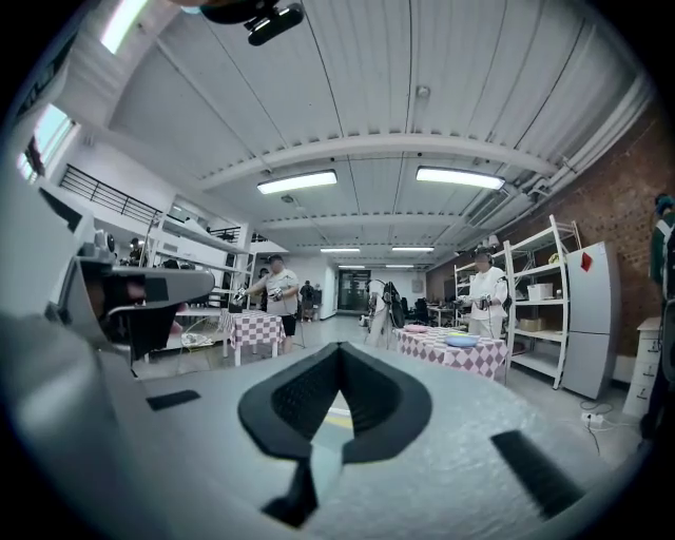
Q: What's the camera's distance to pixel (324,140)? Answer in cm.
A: approx. 167.8 cm
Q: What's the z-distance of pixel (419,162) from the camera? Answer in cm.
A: approx. 189.8 cm
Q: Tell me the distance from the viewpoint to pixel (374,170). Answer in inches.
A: approx. 85.5 in
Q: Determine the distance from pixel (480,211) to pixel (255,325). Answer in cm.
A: approx. 423.9 cm
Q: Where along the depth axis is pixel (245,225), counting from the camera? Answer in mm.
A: approx. 3564 mm
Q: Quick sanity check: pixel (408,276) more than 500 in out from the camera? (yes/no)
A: no
